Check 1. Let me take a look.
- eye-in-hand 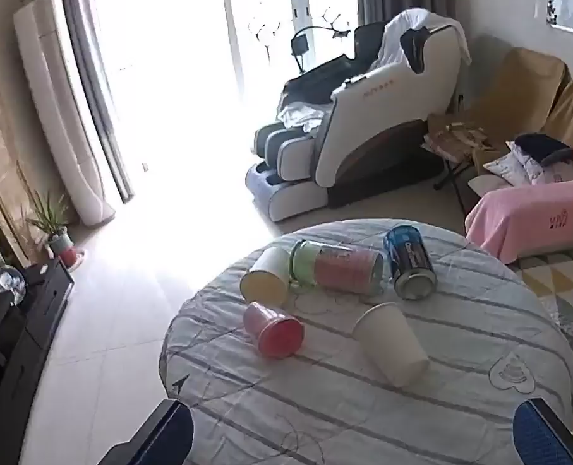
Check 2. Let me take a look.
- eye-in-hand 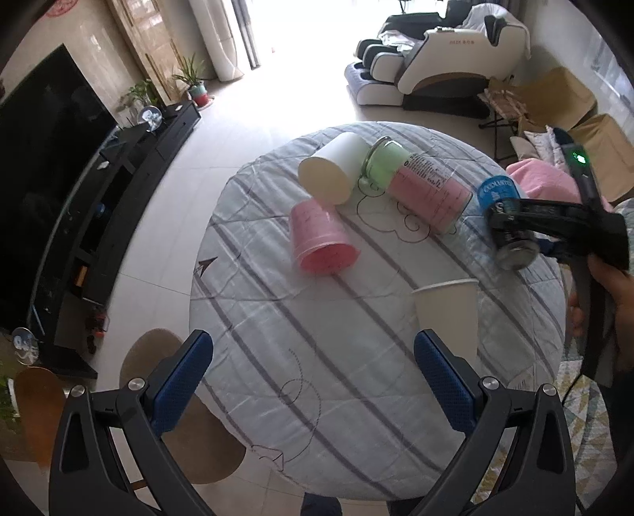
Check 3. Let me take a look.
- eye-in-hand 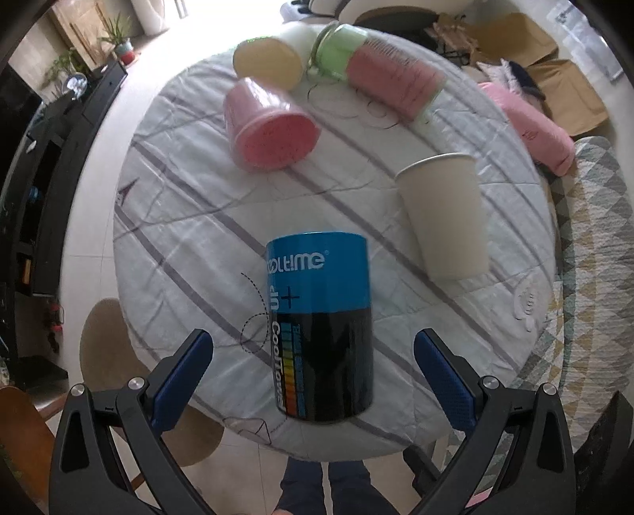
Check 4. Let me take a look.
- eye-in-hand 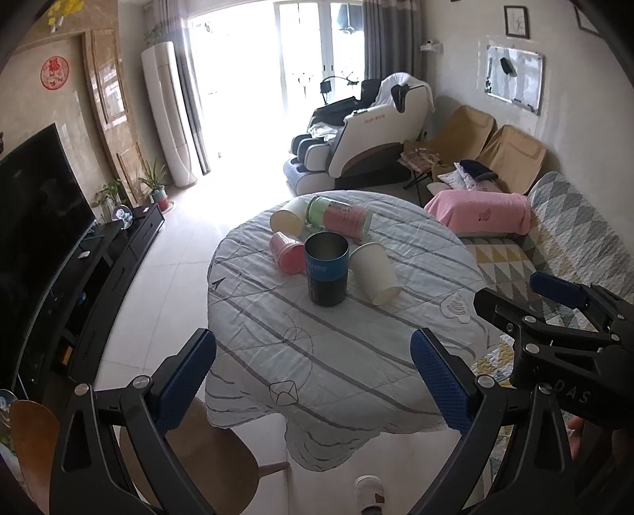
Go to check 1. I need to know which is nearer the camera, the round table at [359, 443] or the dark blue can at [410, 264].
The round table.

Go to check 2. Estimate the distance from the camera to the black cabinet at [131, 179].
About 3.7 feet.

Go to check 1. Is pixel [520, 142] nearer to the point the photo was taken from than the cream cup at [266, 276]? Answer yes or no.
No.

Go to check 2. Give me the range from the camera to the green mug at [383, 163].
About 0.9 feet.

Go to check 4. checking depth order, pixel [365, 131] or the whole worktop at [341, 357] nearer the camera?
The whole worktop at [341, 357].

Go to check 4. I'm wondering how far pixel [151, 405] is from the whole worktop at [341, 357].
About 1.0 feet.

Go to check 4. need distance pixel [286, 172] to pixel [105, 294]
About 6.0 feet.

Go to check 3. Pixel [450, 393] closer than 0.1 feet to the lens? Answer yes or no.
No.

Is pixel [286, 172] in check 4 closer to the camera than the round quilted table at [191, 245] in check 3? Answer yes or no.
No.

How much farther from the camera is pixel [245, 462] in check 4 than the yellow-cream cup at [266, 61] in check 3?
0.8 feet.

